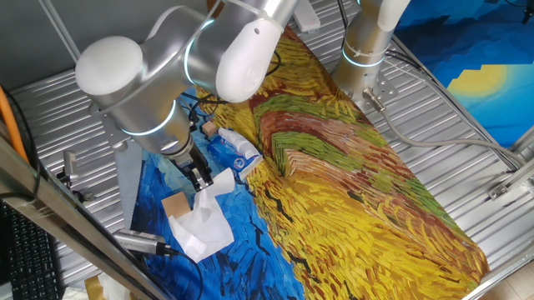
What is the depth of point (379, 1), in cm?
90.6
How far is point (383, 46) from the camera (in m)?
1.045
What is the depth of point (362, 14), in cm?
98.4
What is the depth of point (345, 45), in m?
1.105
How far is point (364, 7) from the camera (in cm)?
96.1
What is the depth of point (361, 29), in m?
1.010
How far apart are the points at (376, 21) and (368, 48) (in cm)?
9.5
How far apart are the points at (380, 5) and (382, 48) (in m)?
0.164
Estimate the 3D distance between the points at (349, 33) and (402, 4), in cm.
17.0
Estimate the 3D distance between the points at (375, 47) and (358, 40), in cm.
4.8
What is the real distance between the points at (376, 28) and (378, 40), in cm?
4.2
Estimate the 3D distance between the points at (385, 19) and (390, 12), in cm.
2.6
